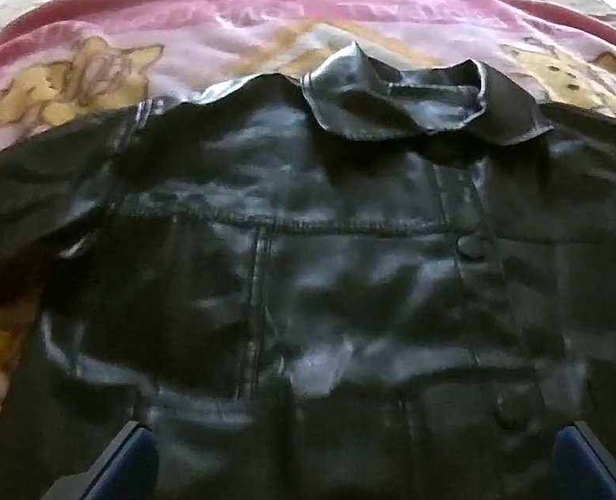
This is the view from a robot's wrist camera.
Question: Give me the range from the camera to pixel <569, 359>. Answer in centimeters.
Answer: 22.0

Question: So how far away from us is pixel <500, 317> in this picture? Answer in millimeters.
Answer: 238

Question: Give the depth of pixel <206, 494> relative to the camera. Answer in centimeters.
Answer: 16.8

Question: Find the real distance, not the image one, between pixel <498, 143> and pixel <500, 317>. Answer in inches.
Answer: 6.4

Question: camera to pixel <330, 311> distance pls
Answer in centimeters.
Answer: 24.3

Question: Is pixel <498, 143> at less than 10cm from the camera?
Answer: No

